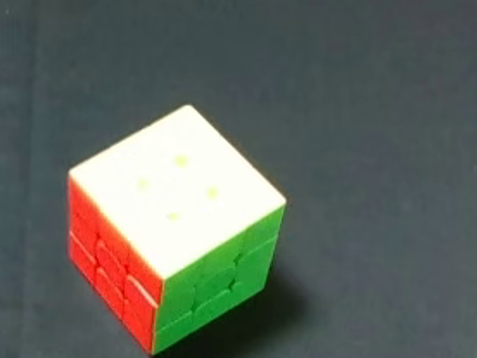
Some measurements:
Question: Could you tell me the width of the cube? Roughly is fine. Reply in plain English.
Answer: To grasp the cube, the gripper must open about 8 centimeters.

